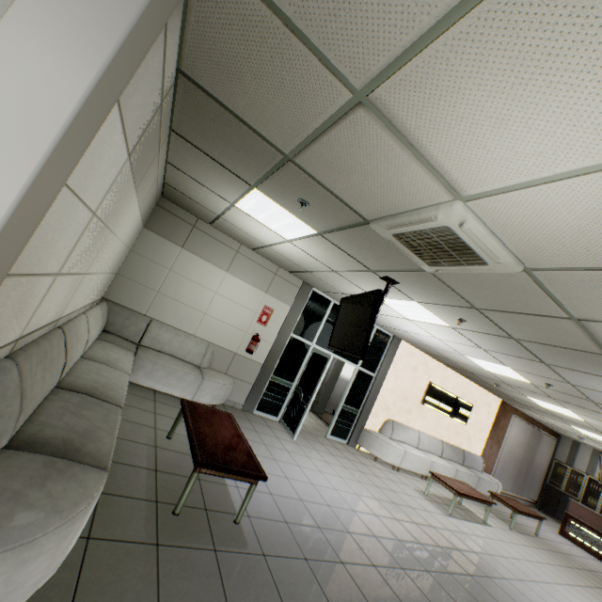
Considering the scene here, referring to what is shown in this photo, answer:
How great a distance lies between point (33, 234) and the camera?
134 cm

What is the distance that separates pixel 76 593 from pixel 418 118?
3392 mm

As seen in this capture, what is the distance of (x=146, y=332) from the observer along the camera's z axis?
18.4 feet

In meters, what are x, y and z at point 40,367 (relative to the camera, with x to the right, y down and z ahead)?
(-1.82, 0.46, 2.11)

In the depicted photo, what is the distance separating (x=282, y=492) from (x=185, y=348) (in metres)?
3.20

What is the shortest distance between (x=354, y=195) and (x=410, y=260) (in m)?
1.17

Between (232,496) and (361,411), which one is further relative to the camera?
(361,411)

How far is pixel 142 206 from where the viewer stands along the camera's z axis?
418cm

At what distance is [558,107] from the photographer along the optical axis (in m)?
1.30

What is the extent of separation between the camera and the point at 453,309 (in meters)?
4.32

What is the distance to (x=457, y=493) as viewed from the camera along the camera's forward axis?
6559mm

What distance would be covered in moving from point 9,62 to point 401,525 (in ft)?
21.0

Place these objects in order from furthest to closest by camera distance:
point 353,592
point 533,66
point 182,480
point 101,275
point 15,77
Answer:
point 101,275 → point 182,480 → point 353,592 → point 533,66 → point 15,77

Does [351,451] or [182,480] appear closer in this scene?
[182,480]

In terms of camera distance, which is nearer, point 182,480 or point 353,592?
point 353,592

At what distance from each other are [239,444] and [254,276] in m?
3.89

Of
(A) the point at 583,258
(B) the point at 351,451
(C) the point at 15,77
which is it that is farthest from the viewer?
(B) the point at 351,451

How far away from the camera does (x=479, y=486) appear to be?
9508 mm

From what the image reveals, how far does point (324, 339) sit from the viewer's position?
7.70 metres

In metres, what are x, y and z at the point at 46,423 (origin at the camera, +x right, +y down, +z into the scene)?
(-1.79, 0.86, 2.12)

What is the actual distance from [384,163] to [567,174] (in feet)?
3.35

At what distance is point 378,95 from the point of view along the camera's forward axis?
163 centimetres

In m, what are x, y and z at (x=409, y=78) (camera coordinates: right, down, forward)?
(0.53, -1.09, 1.47)
